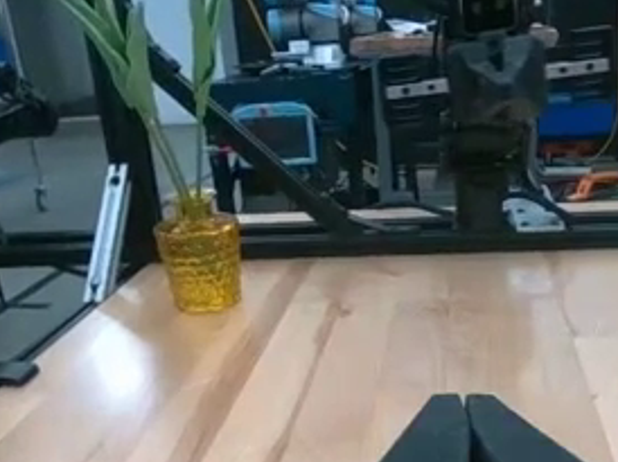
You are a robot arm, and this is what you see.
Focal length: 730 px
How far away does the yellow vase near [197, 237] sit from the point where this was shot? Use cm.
63.0
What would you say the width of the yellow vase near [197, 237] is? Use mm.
68
